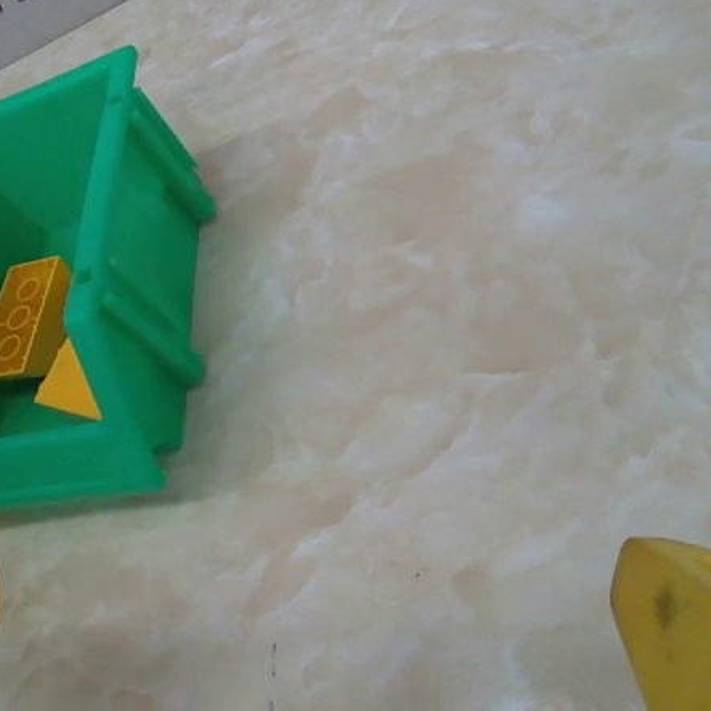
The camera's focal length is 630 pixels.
> Looking down the gripper's axis, how far ahead of the tips is the green bin at (x=29, y=479) in centimetres? Number only.
11.6
> sideways move needed to align with the green bin at (x=29, y=479) in centimetres? Number only. Positive means right.
-10.0
